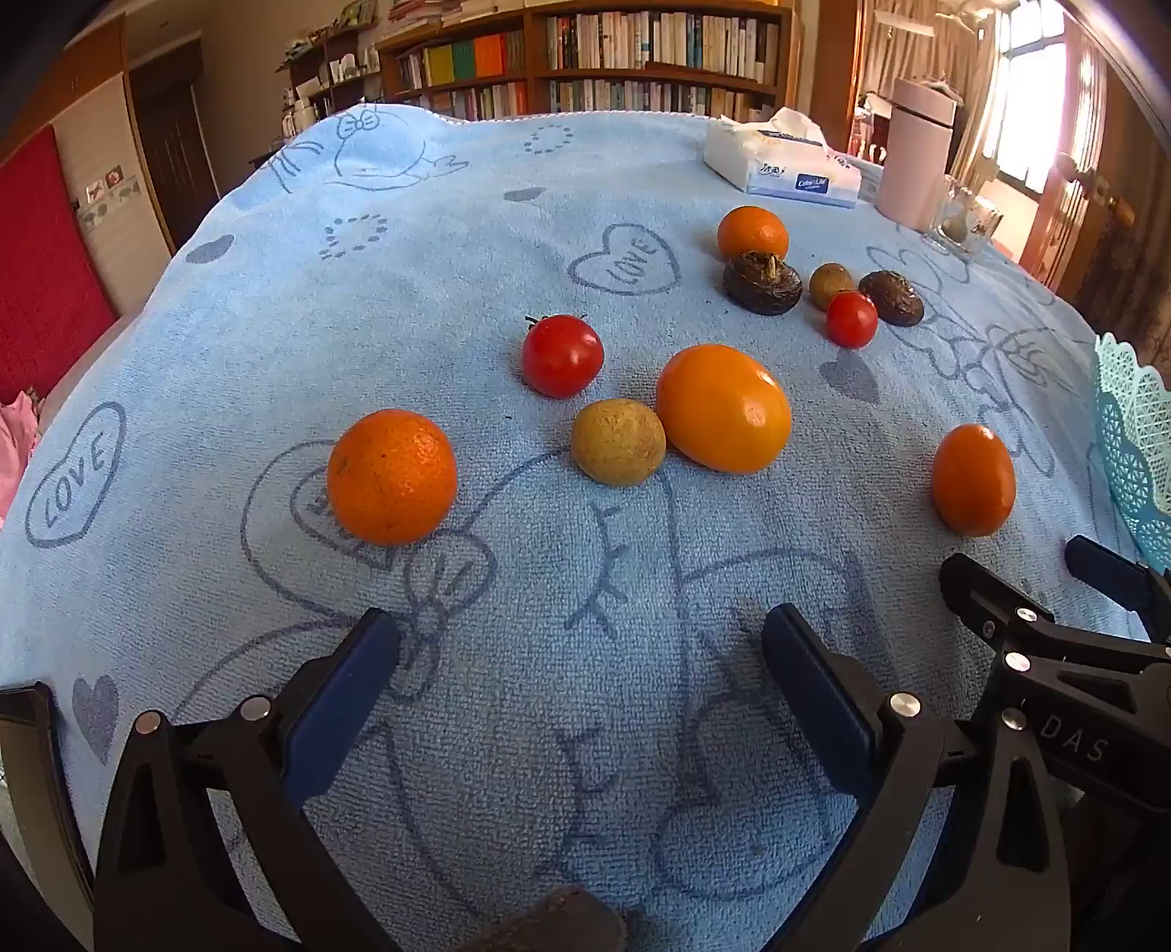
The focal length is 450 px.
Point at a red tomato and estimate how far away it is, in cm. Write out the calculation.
Position in the image: (561, 356)
Edges: (562, 315), (562, 399)
Size in the image = 399 - 315 = 84 px
True size ≈ 2.9 cm
Distance from the camera = focal length × true size / size in the image = 450 × 2.9 / 84 = 15.5 cm
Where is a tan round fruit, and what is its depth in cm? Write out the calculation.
Position in the image: (619, 441)
Edges: (570, 442), (666, 442)
Size in the image = 666 - 570 = 96 px
True size ≈ 2.7 cm
Distance from the camera = focal length × true size / size in the image = 450 × 2.7 / 96 = 12.7 cm
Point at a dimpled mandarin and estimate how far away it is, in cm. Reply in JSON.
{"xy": [391, 477], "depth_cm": 10.5}
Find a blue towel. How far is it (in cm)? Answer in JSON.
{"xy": [292, 351], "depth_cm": 17.5}
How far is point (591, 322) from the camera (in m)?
0.183
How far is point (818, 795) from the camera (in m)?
0.079
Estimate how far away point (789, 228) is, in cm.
25.3
